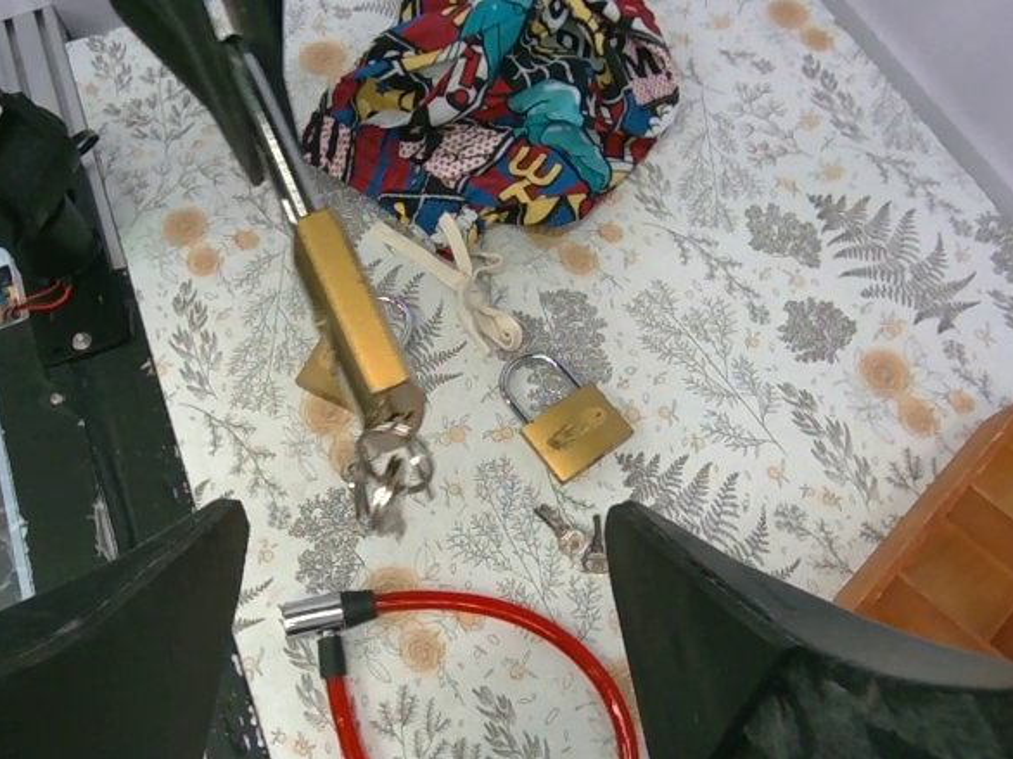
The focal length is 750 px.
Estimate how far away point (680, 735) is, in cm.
10.5
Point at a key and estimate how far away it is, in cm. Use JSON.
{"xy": [573, 543], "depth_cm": 52.0}
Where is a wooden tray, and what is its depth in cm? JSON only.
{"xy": [1012, 571], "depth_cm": 50.6}
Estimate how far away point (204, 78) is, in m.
0.199
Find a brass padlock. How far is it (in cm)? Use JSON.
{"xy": [578, 431], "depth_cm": 53.8}
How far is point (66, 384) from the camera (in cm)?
57.5
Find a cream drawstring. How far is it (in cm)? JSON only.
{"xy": [491, 327], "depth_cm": 58.4}
